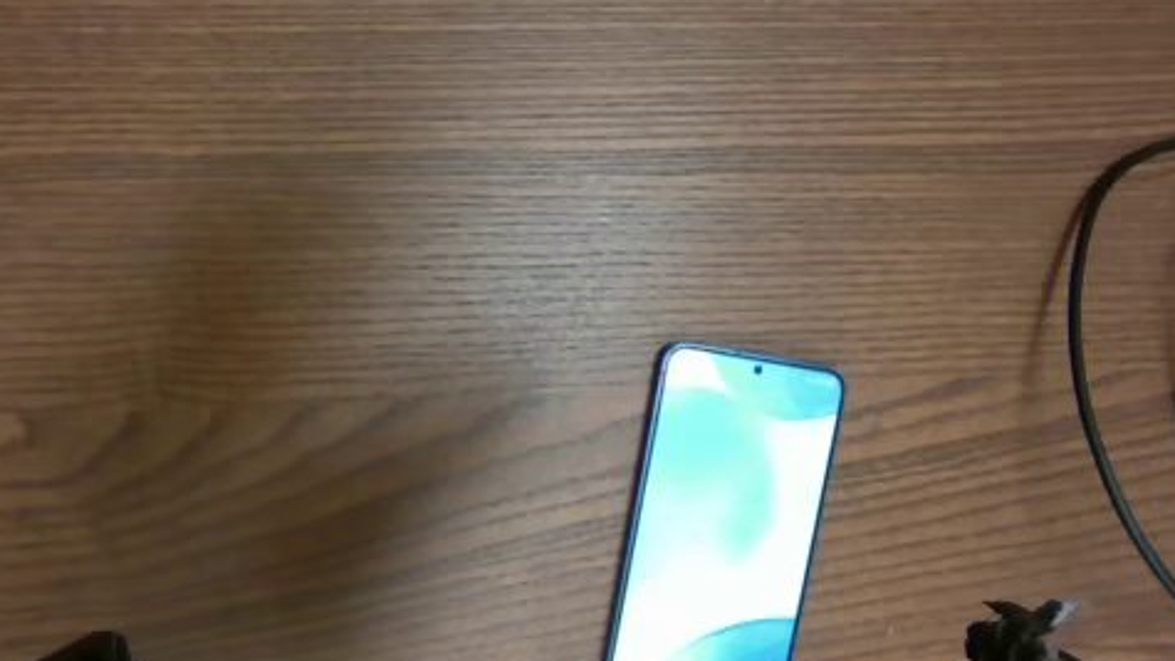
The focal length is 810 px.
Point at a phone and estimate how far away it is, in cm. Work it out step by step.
Location: (743, 419)
Edge pixels: (630, 536), (810, 568)
Span in the image = √((810 - 630)² + (568 - 536)²) = 183 px
Actual span ≈ 7.5 cm
Depth = focal length · actual span / span in the image = 810 · 7.5 / 183 = 33.2 cm
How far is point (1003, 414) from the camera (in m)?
0.34
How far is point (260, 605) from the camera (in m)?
0.30
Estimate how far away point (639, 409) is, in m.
0.31
